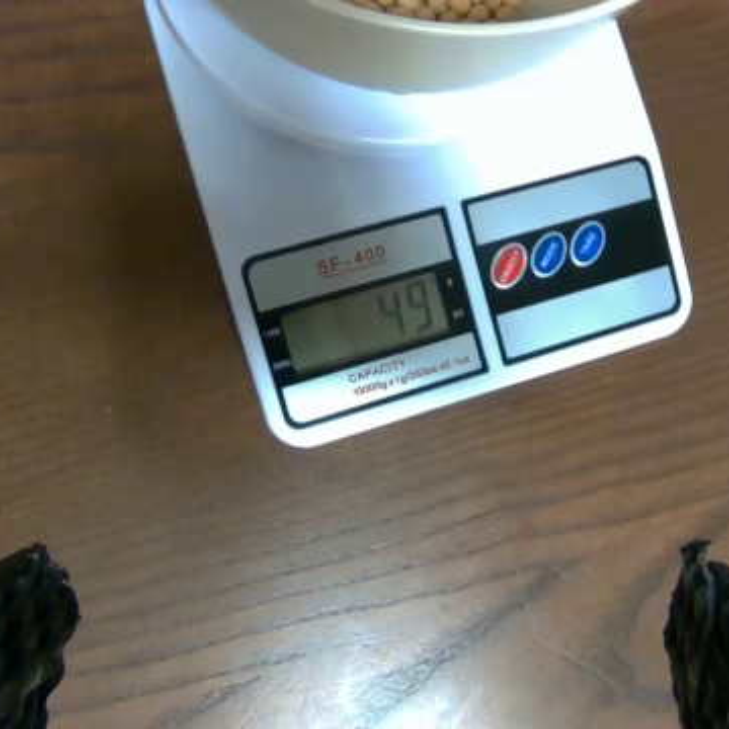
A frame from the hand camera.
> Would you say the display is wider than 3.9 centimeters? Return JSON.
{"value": false}
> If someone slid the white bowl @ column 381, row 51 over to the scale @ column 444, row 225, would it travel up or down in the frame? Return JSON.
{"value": "down"}
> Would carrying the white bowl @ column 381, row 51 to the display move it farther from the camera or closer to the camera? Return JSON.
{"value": "farther"}
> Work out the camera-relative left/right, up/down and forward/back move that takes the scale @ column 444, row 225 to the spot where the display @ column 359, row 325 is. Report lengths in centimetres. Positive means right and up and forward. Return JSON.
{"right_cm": -2.7, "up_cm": -3.2, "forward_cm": -0.3}
